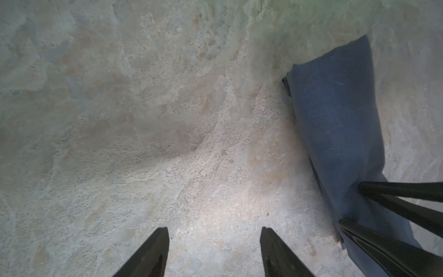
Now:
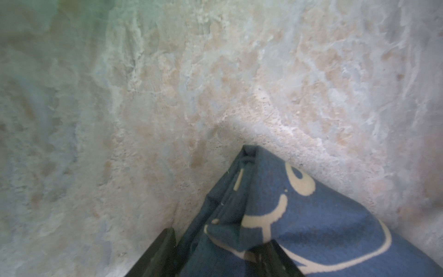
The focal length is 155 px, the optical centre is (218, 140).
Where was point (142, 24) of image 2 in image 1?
out of view
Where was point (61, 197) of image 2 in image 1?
[213, 50]
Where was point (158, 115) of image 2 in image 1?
[263, 28]
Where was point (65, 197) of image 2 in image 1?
[214, 51]
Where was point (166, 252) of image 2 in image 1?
on the gripper
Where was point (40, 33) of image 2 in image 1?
out of view
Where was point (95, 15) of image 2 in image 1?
out of view
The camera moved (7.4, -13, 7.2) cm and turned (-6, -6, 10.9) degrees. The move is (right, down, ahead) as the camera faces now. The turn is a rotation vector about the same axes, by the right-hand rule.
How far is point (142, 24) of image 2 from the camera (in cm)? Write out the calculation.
In image 1: out of view, so can't triangulate
Estimated depth ~ 7.5 cm
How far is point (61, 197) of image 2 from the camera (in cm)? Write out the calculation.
In image 1: (213, 50)
Lens distortion: small, but non-square pixels can throw off triangulation
Estimated depth ~ 8.0 cm
